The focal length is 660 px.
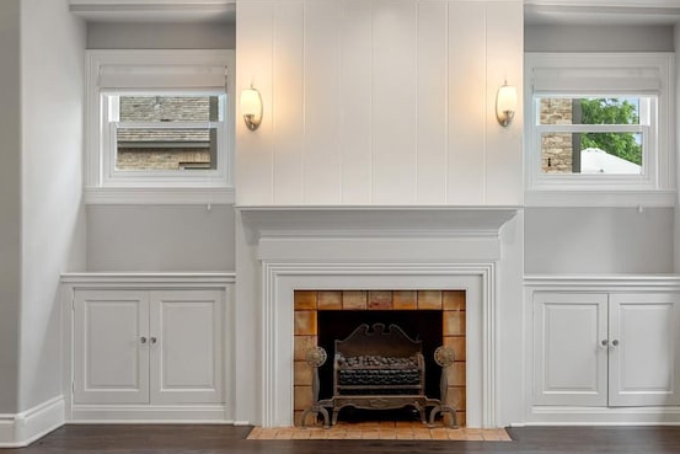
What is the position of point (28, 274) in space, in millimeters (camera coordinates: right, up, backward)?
(-1715, -265, -3675)

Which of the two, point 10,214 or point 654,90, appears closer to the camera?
point 10,214

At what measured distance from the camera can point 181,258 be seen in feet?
14.5

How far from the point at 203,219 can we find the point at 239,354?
984 millimetres

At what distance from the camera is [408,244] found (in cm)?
385

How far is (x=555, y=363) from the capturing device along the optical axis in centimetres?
392

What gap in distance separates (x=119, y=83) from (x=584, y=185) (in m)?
3.18

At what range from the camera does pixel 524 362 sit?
392cm

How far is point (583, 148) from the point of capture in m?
4.42

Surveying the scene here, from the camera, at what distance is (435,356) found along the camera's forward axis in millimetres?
3868

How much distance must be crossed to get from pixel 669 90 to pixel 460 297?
6.56 feet

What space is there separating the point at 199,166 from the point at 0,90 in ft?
4.24

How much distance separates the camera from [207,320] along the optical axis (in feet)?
13.1

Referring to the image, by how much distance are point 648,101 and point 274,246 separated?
8.86 ft

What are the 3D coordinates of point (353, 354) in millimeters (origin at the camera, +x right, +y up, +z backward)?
(85, -794, -4071)

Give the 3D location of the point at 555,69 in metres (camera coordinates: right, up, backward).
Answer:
(1.43, 1.05, -4.34)

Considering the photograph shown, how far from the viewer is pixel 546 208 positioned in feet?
14.2

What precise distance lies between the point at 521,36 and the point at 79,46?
9.21ft

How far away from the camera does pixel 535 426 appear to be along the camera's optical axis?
388cm
